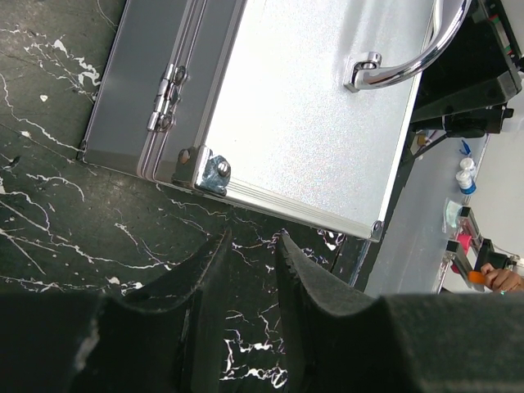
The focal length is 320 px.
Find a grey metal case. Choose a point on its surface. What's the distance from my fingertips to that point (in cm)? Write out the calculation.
Where the fingertips would meet: pixel (251, 239), depth ≈ 14.9 cm
Grey metal case: pixel (230, 101), depth ≈ 12.9 cm
Forward = object depth - fingertip depth = 12.9 - 14.9 = -2.0 cm
Right of the fingertips ≈ -0.8 cm
Down from the fingertips ≈ -5.8 cm
Total distance = √(forward² + right² + down²) = √((-2.0)² + (-0.8)² + (-5.8)²) = 6.2 cm
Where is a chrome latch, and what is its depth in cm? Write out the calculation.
Location: (160, 122)
Edge pixels: (158, 131), (177, 67)
Apparent span = √((177 - 158)² + (131 - 67)²) = 67 px
True span ≈ 3.2 cm
Distance from the camera = focal length · true span / apparent span = 320 · 3.2 / 67 = 15.3 cm
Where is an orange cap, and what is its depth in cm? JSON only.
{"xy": [476, 277], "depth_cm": 94.1}
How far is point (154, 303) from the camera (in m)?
0.07
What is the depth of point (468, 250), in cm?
98.6
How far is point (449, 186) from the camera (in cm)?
80.3
